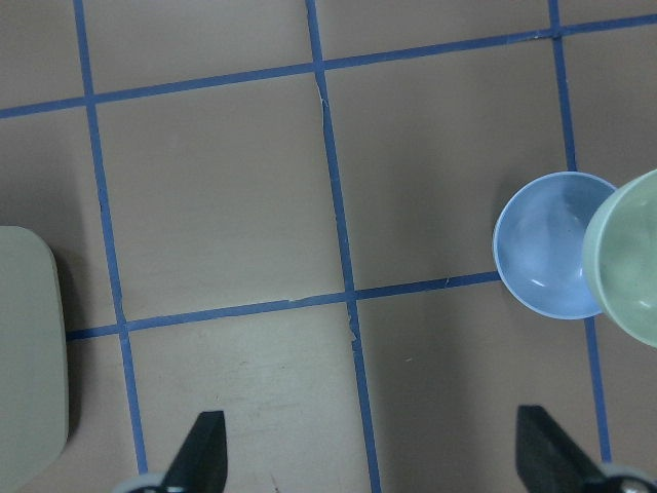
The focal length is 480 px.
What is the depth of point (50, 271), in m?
0.467
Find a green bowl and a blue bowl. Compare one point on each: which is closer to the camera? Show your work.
Green bowl: at (619, 254), depth ≈ 42.7 cm
Blue bowl: at (541, 225), depth ≈ 47.6 cm
Compare the depths: 42.7 < 47.6
Closer to the camera: green bowl
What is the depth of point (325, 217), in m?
0.487
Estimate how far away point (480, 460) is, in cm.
49.0
